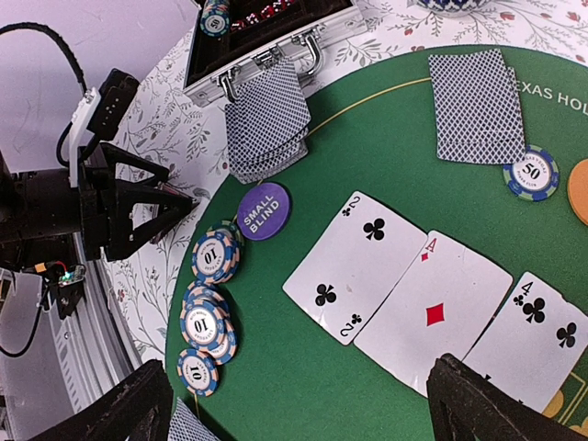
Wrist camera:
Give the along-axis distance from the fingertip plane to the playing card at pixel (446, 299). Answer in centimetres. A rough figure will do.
It's 6 cm.
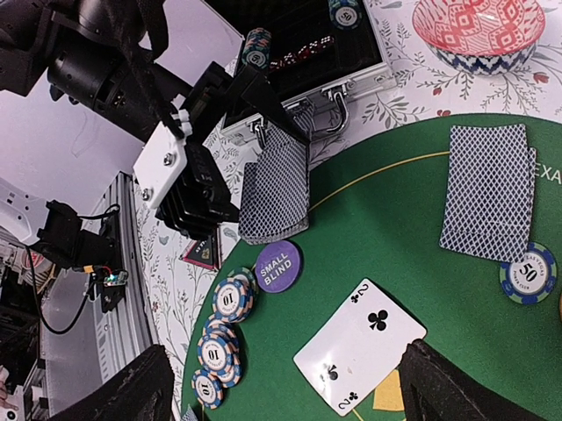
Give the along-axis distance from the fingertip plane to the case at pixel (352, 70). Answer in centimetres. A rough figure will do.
It's 22 cm.
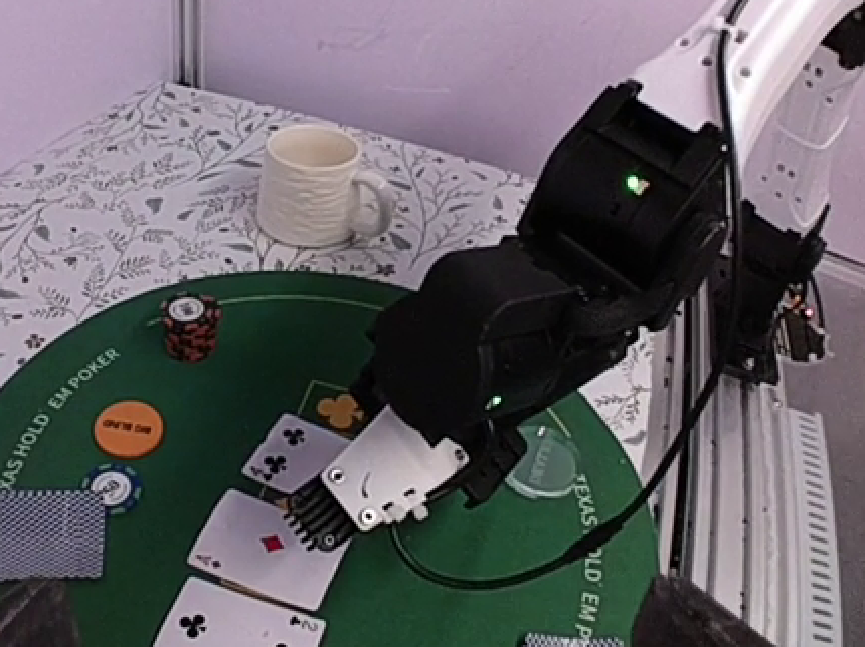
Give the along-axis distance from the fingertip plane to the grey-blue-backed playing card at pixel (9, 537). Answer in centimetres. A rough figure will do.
It's 20 cm.
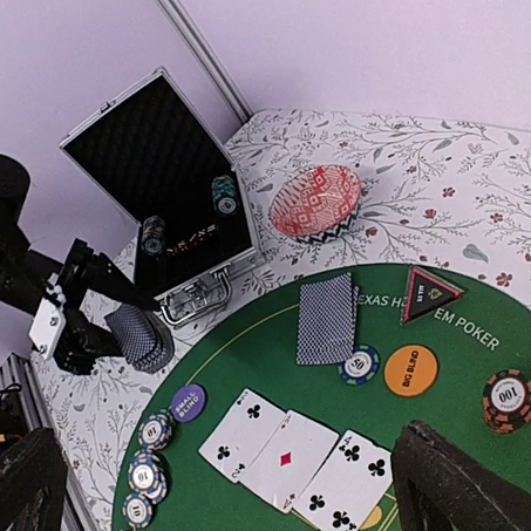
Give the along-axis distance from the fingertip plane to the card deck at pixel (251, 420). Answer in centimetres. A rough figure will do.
It's 20 cm.
